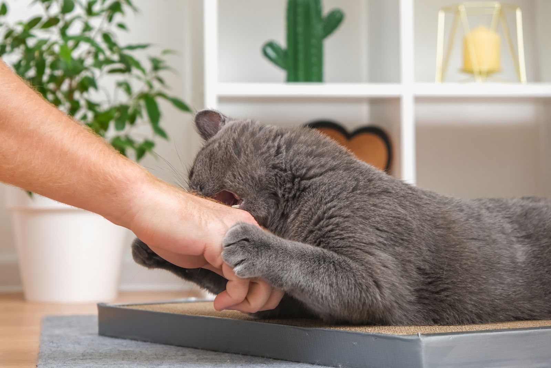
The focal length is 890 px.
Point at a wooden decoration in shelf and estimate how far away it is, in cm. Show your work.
Location: (360, 142)
Edge pixels: (308, 123), (392, 156)
Size in pixels = √((392 - 308)² + (156 - 123)²) = 90 px
Actual size ≈ 17.6 cm
Distance = focal length × actual size / size in pixels = 890 × 17.6 / 90 = 174.0 cm
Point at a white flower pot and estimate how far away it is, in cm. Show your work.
Location: (64, 251)
Edge pixels: (6, 201), (116, 293)
Size in pixels = √((116 - 6)² + (293 - 201)²) = 143 px
Actual size ≈ 26.1 cm
Distance = focal length × actual size / size in pixels = 890 × 26.1 / 143 = 162.4 cm
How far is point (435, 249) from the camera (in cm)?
108.7
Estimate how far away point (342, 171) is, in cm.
110.5
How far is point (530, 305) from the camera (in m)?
1.113
